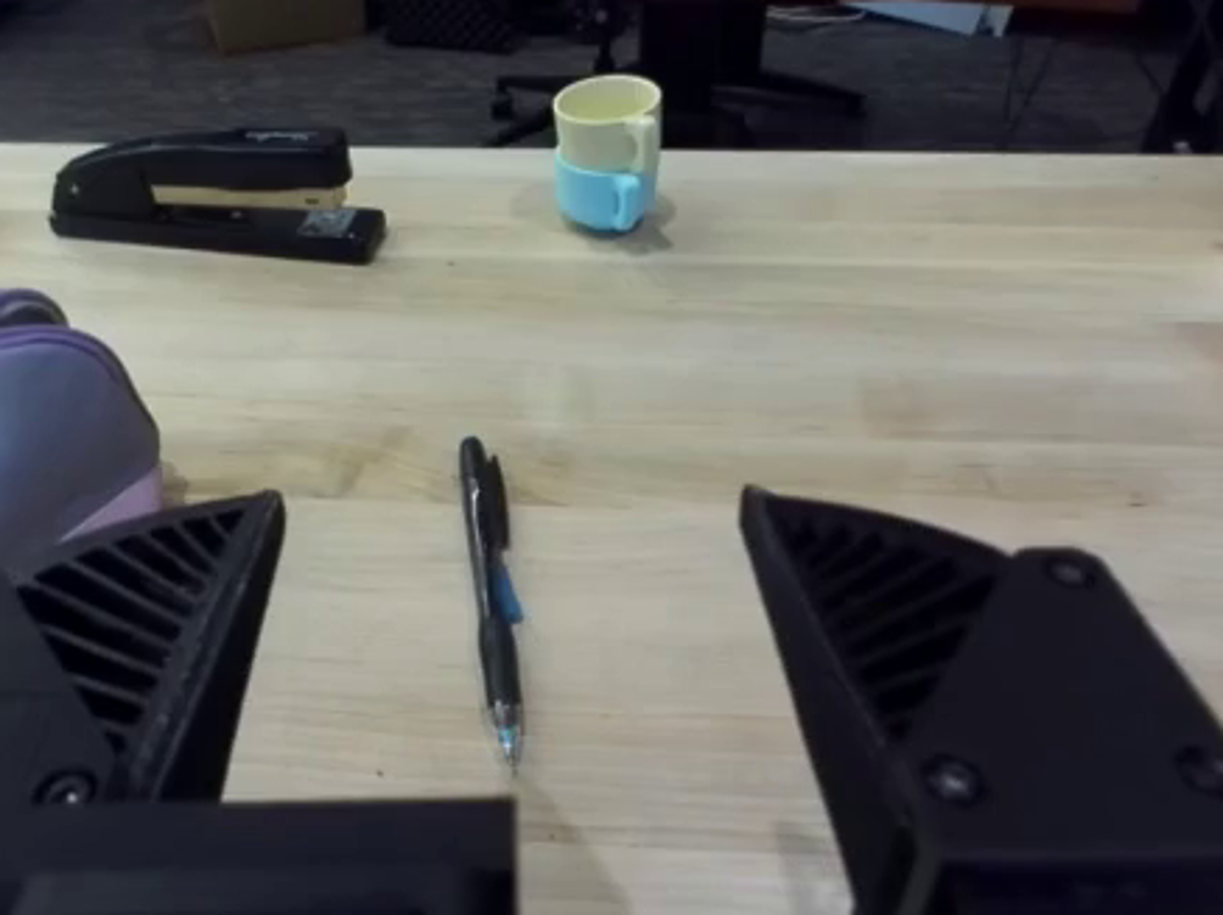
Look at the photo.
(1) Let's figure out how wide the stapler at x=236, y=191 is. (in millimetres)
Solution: 62
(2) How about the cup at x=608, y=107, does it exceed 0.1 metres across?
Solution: no
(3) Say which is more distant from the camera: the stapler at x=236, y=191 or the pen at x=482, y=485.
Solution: stapler
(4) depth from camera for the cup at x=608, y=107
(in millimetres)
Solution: 541
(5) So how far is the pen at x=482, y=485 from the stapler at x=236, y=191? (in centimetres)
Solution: 23.6
